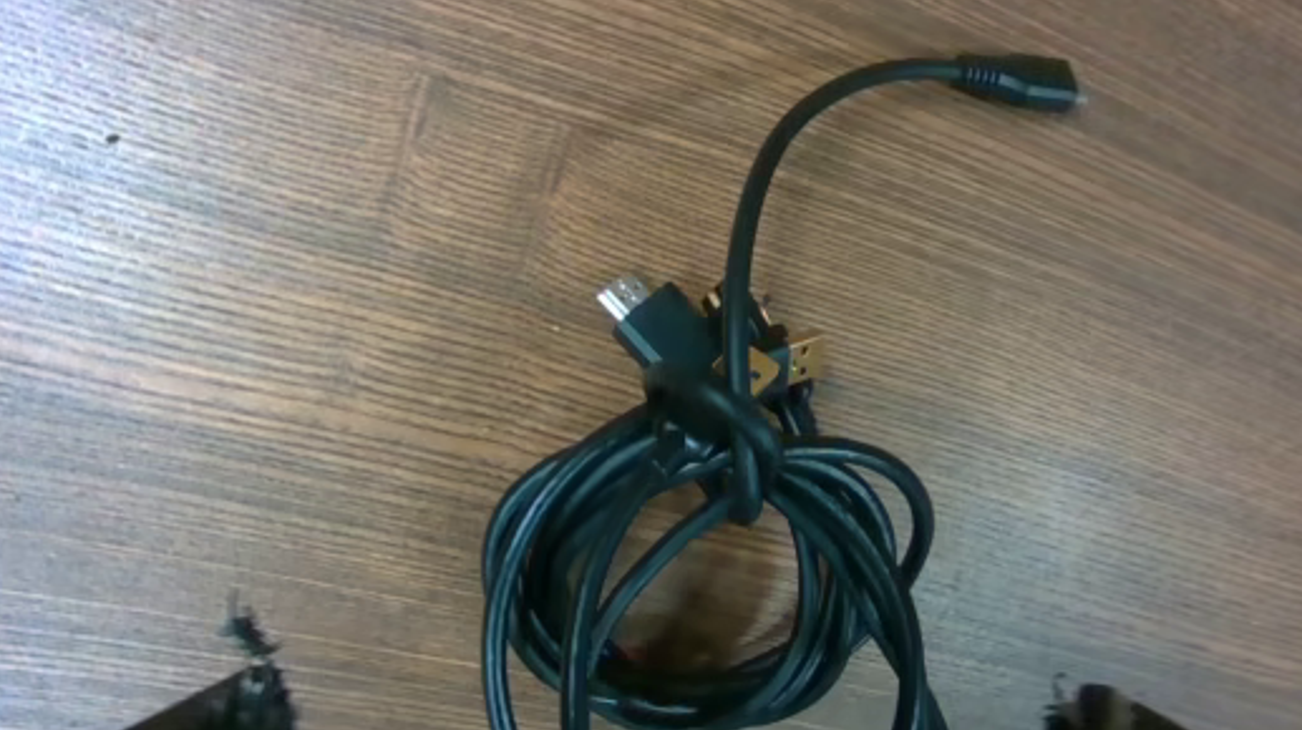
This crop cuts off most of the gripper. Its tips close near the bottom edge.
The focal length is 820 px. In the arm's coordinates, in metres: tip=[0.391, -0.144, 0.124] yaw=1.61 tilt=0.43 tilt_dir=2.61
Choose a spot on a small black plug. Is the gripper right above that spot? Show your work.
Small black plug: pixel (1021, 79)
Spot straight below the gripper: (580, 533)
Offset right in the image ≈ 0.127 m
Offset up in the image ≈ 0.122 m
Image right, in the arm's axes = (cos(yaw), sin(yaw)) = (cos(1.61), sin(1.61)) = (-0.039, 0.999)
Image up, in the arm's axes = (-sin(yaw), cos(yaw)) = (-0.999, -0.039)
Move = offset right × image right + offset up × image up = 0.127 × (-0.039, 0.999) + 0.122 × (-0.999, -0.039) = (-0.127, 0.122) m
Goal = tip + move = (0.391, -0.144) + (-0.127, 0.122) = (0.264, -0.022) m
Distance to move = √((-0.127)² + 0.122²) = 0.176 m
Lined up (within 0.02 m)? 0.176 ≥ 0.02, so no
